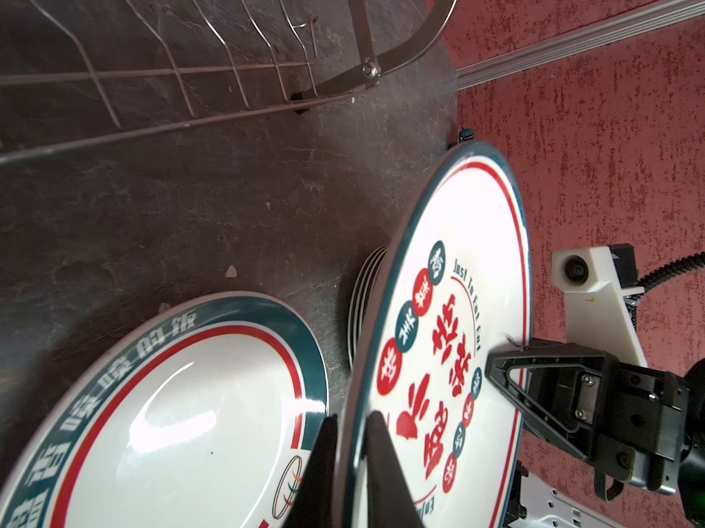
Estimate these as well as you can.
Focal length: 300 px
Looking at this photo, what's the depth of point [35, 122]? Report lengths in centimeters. Maybe 13.0 centimeters.
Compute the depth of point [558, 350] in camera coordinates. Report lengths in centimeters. Around 20.3 centimeters.
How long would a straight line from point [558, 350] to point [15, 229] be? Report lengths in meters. It comes to 0.301 meters.
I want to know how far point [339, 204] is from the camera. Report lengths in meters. I'd say 0.322 meters.
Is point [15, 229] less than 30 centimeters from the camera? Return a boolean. true
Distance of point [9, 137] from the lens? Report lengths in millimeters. Depth: 123 millimeters.
